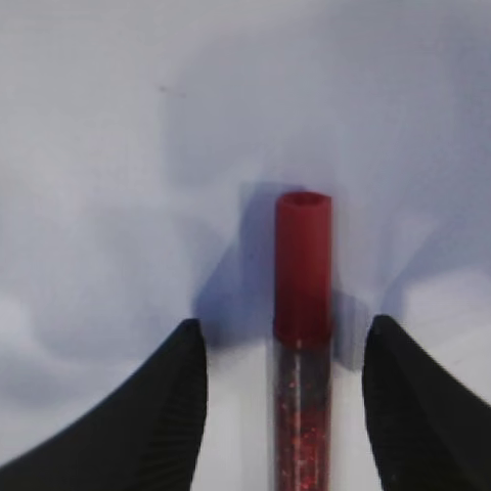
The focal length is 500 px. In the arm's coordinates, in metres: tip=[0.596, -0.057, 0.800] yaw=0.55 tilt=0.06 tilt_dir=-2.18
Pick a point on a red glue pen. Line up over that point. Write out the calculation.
Red glue pen: at (302, 308)
Where the gripper would land: (281, 331)
Error right in the picture ≈ 0.005 m
Error up in the picture ≈ 0.012 m
Picture right, in the arm's axes = (cos(yaw), sin(yaw)) = (cos(0.55), sin(0.55)) = (0.853, 0.523)
Picture up, in the arm's axes = (-sin(yaw), cos(yaw)) = (-0.523, 0.853)
Move = error right · picture right + error up · picture up = 0.005 · (0.853, 0.523) + 0.012 · (-0.523, 0.853) = (-0.002, 0.013) m
Target = tip + move = (0.596, -0.057) + (-0.002, 0.013) = (0.594, -0.044) m
Distance to move = √((-0.002)² + 0.013²) = 0.013 m
Lined up to begin with (within 0.02 m)? 0.013 < 0.02, so yes
